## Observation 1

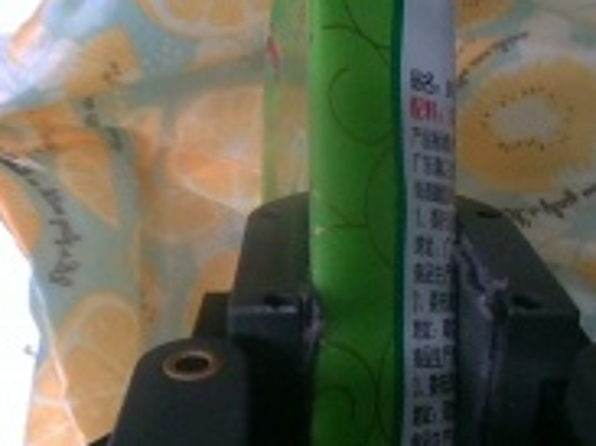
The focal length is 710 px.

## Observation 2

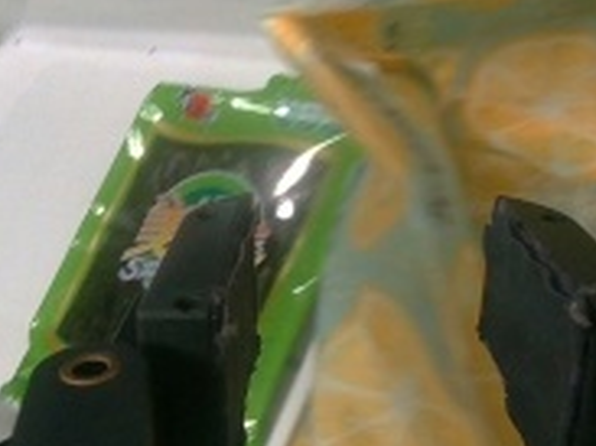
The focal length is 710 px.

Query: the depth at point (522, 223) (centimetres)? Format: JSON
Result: {"result_cm": 9.3}
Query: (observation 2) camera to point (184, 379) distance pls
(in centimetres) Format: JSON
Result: {"result_cm": 7.6}
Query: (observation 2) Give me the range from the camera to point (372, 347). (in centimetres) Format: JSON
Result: {"result_cm": 15.3}
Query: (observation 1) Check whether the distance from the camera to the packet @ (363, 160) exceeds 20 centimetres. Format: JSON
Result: {"result": false}
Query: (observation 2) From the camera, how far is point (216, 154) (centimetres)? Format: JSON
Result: {"result_cm": 29.2}
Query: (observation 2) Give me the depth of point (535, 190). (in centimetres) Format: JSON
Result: {"result_cm": 19.2}
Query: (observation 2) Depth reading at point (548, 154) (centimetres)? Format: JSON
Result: {"result_cm": 19.0}
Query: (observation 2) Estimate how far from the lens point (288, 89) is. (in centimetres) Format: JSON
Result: {"result_cm": 29.1}
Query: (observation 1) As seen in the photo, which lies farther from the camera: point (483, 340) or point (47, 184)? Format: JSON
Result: {"result": "point (47, 184)"}
